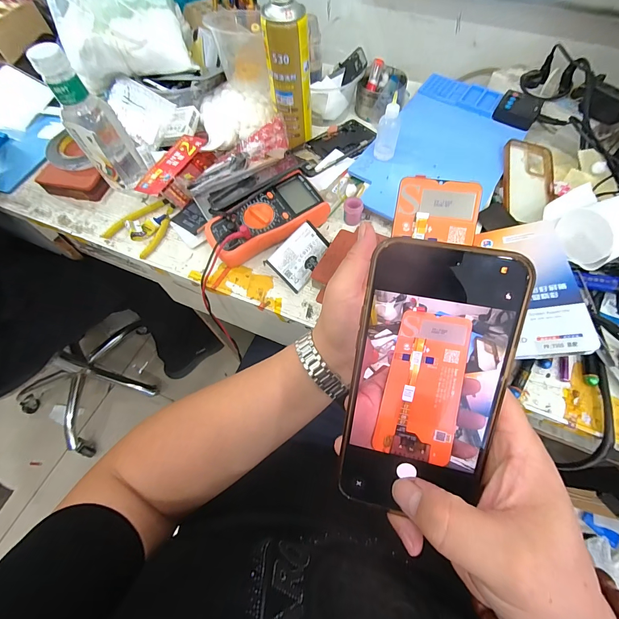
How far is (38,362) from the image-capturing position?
76.6 centimetres

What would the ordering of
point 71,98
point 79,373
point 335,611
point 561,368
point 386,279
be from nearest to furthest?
point 386,279
point 335,611
point 561,368
point 71,98
point 79,373

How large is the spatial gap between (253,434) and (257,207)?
323 mm

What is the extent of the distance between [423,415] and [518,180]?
1.699 feet

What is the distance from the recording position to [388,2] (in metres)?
0.691

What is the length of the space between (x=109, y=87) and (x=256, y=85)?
30.5 centimetres

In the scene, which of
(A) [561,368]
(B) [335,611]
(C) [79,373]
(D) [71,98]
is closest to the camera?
(B) [335,611]

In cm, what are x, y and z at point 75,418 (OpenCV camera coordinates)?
(-80.3, 37.3, 115.7)

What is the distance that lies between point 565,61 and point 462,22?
0.231m

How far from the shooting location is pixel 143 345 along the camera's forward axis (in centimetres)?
130.7

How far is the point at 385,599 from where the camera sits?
0.809 feet

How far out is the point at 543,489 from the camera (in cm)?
15.8

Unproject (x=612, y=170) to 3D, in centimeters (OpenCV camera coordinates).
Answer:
(49.8, -23.0, 50.0)

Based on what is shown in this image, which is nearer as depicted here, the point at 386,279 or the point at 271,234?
the point at 386,279

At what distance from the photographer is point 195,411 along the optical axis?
0.315 m

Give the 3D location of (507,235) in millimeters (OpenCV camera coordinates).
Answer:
(278, -105, 434)

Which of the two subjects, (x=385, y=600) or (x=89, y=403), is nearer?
(x=385, y=600)

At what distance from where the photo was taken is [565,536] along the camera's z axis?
0.150m

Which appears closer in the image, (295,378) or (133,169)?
(295,378)

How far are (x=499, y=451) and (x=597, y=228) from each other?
401 millimetres

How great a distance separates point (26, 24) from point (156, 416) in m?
0.946

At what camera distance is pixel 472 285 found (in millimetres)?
160

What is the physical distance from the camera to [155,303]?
3.856ft
